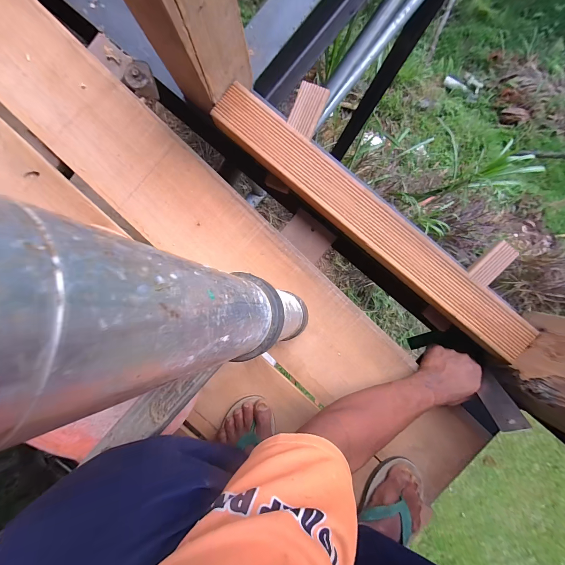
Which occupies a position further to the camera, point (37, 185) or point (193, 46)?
point (37, 185)

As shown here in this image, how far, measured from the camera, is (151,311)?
3.95 inches

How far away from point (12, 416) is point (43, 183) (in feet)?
2.082

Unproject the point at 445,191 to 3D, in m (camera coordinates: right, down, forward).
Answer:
(1.453, -0.816, 2.405)

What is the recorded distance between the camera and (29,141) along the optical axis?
0.516 m

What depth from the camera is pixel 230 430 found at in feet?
1.617

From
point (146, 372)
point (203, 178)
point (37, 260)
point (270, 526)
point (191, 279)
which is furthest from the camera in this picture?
point (203, 178)

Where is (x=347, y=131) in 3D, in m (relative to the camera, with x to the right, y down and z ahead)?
(0.442, -1.023, 1.822)

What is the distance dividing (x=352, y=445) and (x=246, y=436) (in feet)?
0.797

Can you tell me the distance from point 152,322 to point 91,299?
0.027 meters

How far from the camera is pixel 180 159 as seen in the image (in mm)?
500

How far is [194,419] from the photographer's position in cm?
51.5

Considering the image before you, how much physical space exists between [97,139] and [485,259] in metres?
0.758

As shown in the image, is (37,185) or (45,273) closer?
(45,273)

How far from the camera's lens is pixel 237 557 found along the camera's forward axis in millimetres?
145

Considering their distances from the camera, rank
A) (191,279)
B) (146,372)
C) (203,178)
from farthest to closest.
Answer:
(203,178) > (191,279) > (146,372)

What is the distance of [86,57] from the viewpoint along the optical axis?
1.631 ft

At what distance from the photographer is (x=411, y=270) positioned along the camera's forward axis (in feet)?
1.478

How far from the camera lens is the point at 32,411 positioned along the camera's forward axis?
0.068 meters

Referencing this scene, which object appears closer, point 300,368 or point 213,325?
point 213,325

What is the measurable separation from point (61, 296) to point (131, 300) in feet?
0.076

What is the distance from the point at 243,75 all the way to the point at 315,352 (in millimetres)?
501

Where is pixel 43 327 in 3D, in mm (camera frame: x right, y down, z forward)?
(-57, 11, 65)
